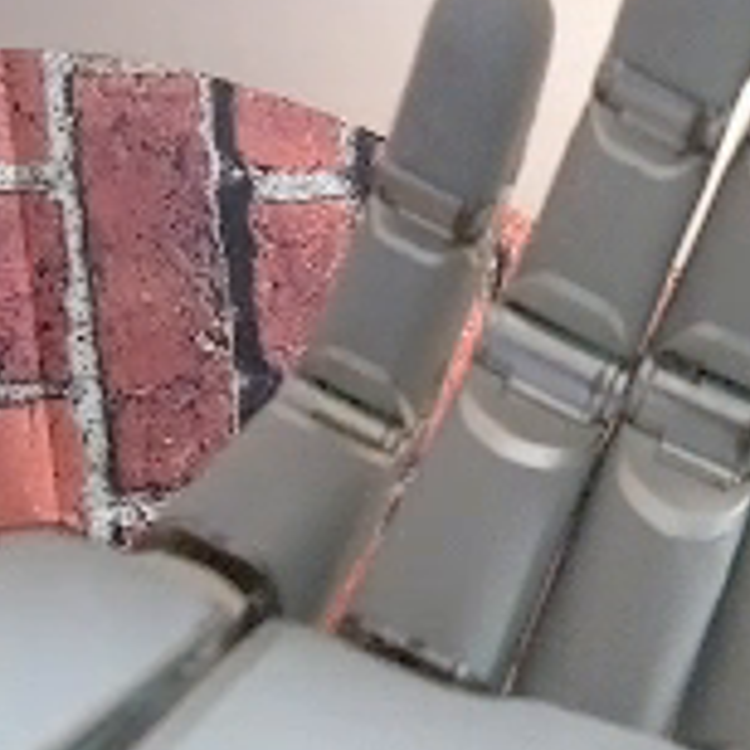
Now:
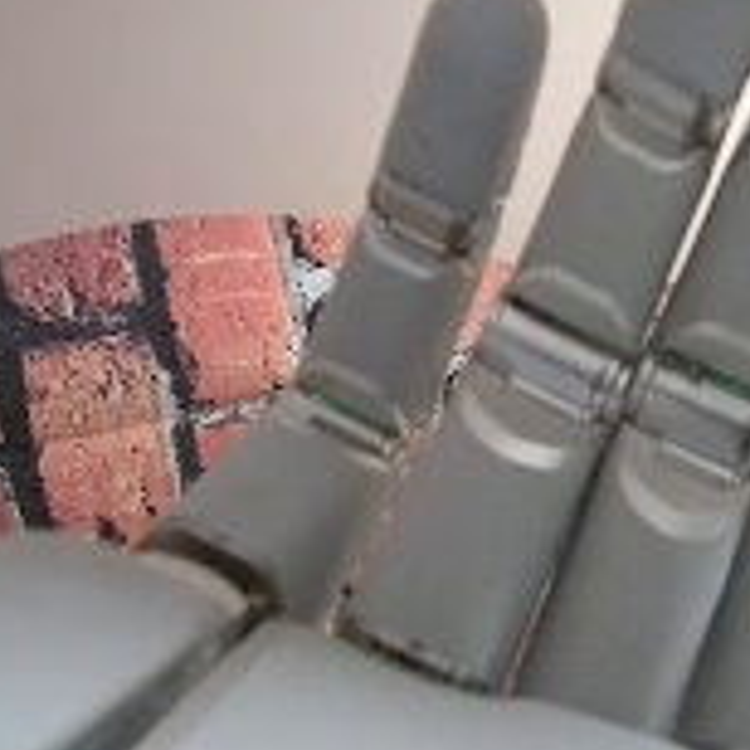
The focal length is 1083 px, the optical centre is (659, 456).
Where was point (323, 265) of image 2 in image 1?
hidden
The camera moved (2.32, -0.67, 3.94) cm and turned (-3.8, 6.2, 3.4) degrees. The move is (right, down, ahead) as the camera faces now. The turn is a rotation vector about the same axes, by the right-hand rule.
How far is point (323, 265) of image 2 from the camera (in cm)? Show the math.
Same point in image 1: hidden, so can't triangulate
Depth ≈ 55.7 cm
